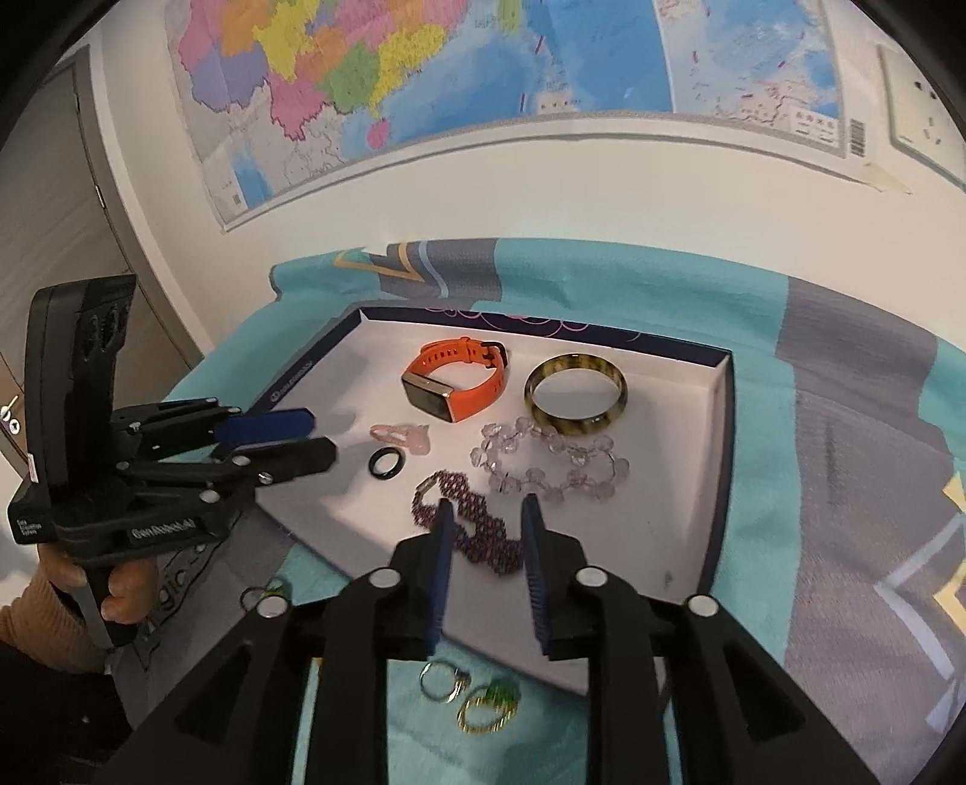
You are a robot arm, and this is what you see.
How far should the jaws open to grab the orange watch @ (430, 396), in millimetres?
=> 64
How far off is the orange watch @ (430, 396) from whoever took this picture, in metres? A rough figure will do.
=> 0.22
